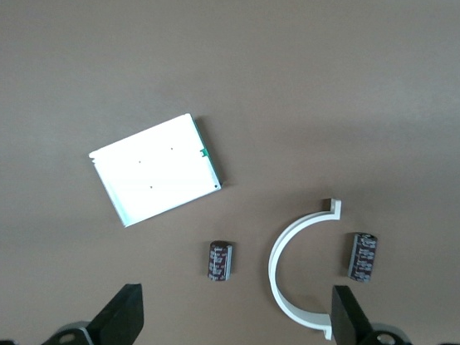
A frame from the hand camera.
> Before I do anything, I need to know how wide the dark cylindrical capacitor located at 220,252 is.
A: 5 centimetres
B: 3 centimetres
B
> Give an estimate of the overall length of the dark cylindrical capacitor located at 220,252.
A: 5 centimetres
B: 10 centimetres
A
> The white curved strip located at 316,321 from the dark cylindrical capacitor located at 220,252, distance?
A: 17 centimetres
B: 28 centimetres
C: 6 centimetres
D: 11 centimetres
A
